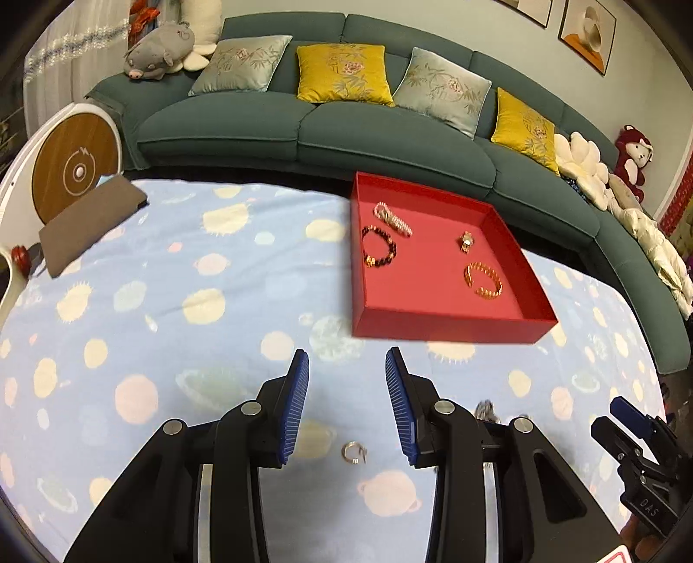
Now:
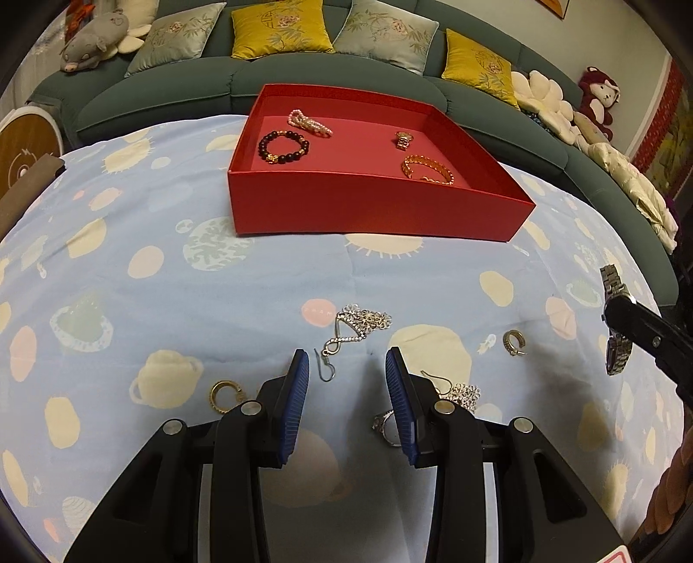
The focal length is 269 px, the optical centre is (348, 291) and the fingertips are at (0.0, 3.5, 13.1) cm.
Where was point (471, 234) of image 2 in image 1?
[509, 340]
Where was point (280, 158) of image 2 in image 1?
[376, 261]
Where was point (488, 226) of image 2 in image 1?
[521, 335]
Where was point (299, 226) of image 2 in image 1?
[396, 334]
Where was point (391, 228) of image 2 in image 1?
[456, 338]
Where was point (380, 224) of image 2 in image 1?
[449, 335]
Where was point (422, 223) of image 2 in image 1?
[478, 338]
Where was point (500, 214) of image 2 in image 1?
[531, 328]
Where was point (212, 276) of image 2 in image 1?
[339, 368]
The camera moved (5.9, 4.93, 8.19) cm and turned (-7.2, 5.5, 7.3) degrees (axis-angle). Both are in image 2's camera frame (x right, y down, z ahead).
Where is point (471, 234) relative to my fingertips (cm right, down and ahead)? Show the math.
Same point in image 1: (509, 340)
Lens distortion: too large to triangulate
Depth by eye ≈ 20.6 cm
Right of the camera ≈ 10.4 cm
Down from the camera ≈ -4.8 cm
From the fingertips = (right, down, depth) - fingertips = (10.4, -4.8, 20.6) - (0.0, 3.5, 13.1) = (10.4, -8.3, 7.5) cm
Between the fingers? no
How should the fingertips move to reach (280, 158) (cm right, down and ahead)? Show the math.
Same point in image 1: (376, 261)
Lens distortion: too large to triangulate
Depth by eye ≈ 22.1 cm
Right of the camera ≈ -6.2 cm
Down from the camera ≈ -12.2 cm
From the fingertips = (right, down, depth) - fingertips = (-6.2, -12.2, 22.1) - (0.0, 3.5, 13.1) = (-6.2, -15.7, 9.0) cm
Between the fingers? no
